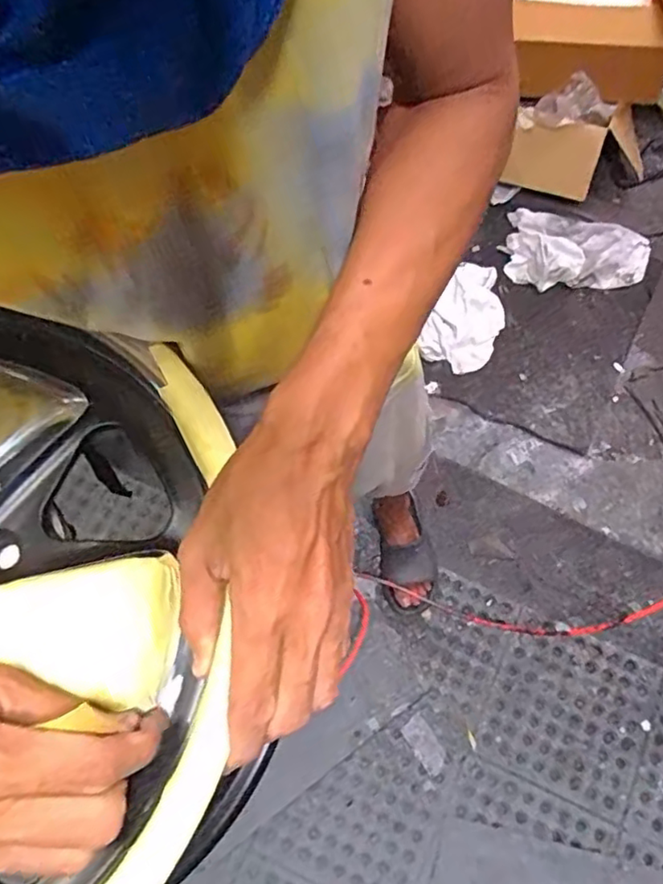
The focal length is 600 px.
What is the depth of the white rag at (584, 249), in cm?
148.0
